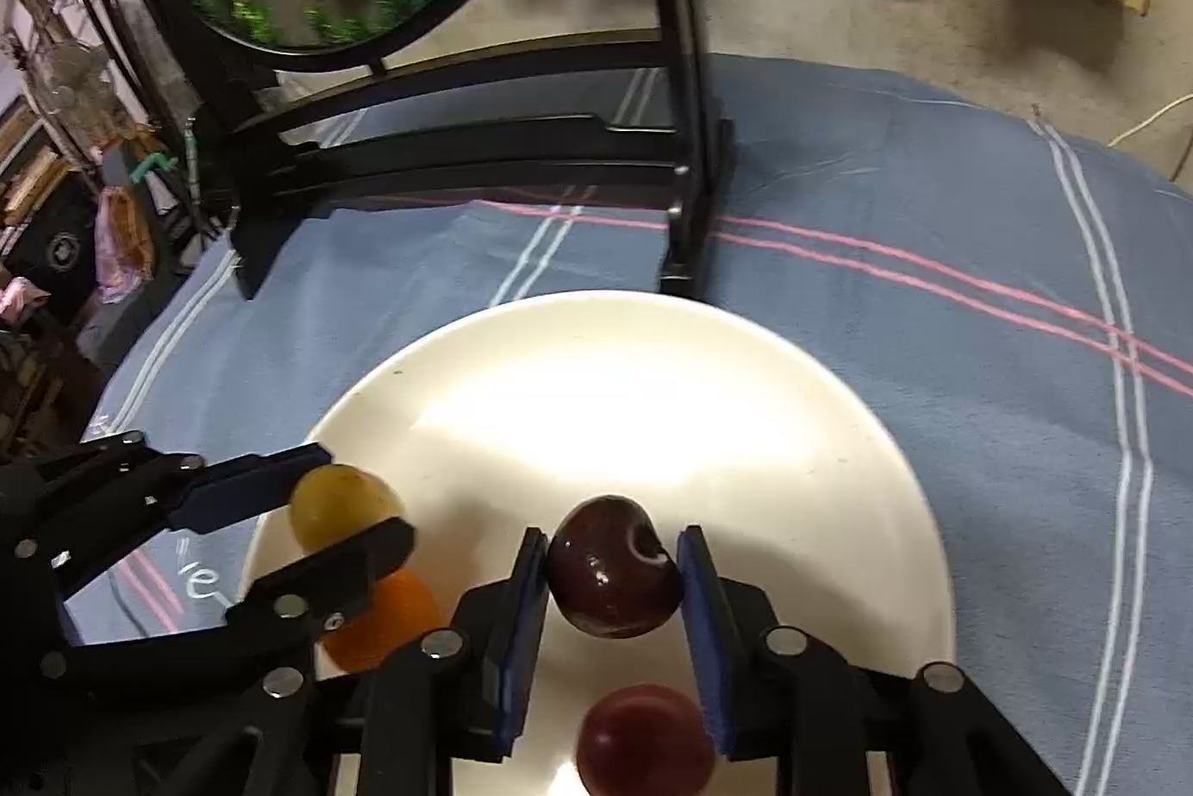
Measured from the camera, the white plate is 19.8 centimetres away.
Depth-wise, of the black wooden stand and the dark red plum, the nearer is the dark red plum.
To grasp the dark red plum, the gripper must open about 2.5 centimetres.
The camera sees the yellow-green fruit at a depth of 13.6 centimetres.
